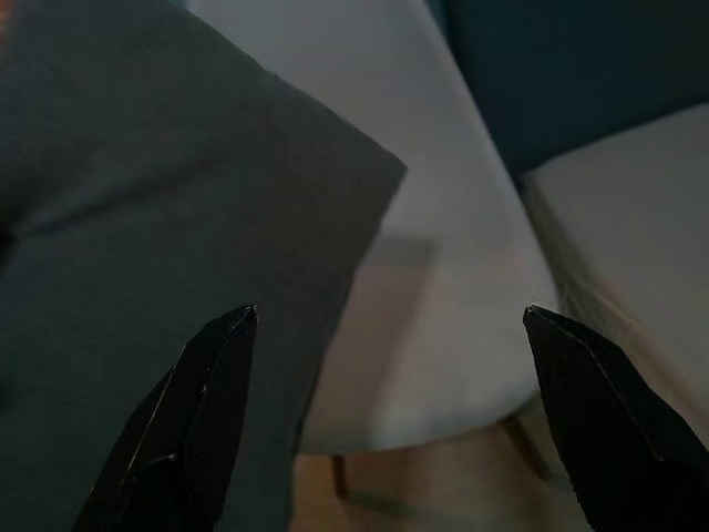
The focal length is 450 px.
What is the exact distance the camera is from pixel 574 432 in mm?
89

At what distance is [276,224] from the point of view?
30.7cm

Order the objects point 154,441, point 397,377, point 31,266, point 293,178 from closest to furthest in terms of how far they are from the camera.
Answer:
point 154,441, point 31,266, point 293,178, point 397,377

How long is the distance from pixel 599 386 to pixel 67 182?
0.26m

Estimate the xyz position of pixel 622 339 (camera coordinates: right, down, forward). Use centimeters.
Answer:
(30.1, 8.8, 50.2)

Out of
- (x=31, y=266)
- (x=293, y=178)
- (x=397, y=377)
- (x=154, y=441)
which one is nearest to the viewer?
(x=154, y=441)

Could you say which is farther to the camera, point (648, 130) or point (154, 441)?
point (648, 130)

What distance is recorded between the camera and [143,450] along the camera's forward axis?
0.225ft

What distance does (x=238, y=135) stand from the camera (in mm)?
298

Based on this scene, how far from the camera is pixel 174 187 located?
26.2 cm

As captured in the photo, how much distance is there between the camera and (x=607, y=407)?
78 millimetres

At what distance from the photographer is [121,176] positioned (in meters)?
0.25

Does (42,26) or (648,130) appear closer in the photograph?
(42,26)

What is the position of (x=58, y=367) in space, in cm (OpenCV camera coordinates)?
(-14.8, 5.3, 22.3)

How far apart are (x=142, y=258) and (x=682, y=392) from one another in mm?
481

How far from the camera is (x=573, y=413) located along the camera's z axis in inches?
3.53

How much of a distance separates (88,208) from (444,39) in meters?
0.51

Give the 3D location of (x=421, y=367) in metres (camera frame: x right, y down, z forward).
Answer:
(0.073, 0.117, 0.491)

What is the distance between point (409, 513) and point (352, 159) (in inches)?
27.21

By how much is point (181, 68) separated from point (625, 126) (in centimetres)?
82.8

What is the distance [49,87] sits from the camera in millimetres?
235

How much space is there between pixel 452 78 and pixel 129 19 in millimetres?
439

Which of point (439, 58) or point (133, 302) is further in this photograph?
point (439, 58)
